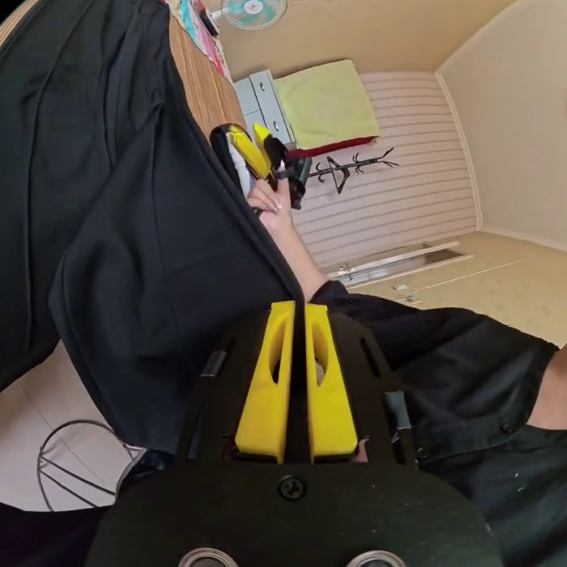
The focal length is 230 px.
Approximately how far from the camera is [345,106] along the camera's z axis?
222.6 centimetres

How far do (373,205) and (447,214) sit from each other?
1196 millimetres

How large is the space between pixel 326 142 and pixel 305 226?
1124mm

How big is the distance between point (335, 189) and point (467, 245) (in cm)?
188.8

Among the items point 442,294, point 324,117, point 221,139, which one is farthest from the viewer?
point 324,117

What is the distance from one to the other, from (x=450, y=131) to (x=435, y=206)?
1.219 metres

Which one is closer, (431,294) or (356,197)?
(431,294)

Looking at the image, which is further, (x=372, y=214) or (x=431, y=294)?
(x=372, y=214)

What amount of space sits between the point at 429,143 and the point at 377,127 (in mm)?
946

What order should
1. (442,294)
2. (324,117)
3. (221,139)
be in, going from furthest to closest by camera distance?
(324,117), (442,294), (221,139)

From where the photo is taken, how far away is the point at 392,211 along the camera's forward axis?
288.1 centimetres

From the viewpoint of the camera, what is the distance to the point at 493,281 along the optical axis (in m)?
1.441

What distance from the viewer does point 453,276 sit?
5.970 feet

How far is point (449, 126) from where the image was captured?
235.5cm

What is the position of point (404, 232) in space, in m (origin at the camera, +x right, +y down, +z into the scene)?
(1.695, -0.755, 2.949)

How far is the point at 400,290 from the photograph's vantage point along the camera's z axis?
6.465 feet

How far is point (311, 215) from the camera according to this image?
301.6 cm

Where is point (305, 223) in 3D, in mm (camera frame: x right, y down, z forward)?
(290, -810, 3057)

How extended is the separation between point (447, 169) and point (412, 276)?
194.9cm

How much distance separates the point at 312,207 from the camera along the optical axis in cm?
297.5

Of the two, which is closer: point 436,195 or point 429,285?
point 429,285

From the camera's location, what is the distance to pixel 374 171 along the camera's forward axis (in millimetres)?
2731

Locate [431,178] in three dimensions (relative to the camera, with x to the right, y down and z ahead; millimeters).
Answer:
(2050, -1554, 2658)
